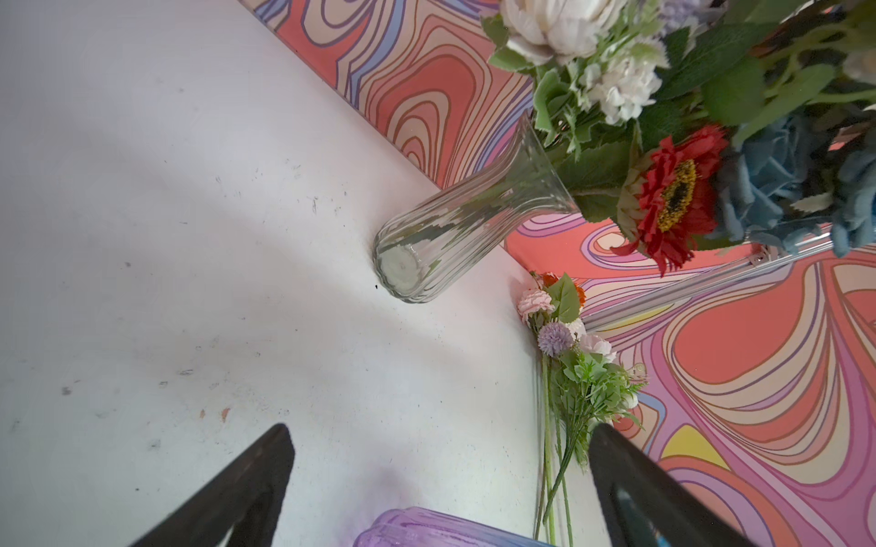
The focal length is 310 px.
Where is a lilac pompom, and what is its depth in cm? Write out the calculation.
Location: (555, 337)
Endpoints: (539, 348), (568, 329)
Apparent size = √((568 − 539)² + (348 − 329)²) = 35 px
Physical size ≈ 5.8 cm
Distance = focal length × physical size / apparent size = 310 × 5.8 / 35 = 51.4 cm
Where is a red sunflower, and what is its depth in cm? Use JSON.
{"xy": [667, 215], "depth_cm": 19.8}
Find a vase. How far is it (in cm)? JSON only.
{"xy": [436, 240], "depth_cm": 31.4}
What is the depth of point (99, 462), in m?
0.154
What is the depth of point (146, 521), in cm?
15.8
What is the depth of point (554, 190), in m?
0.243
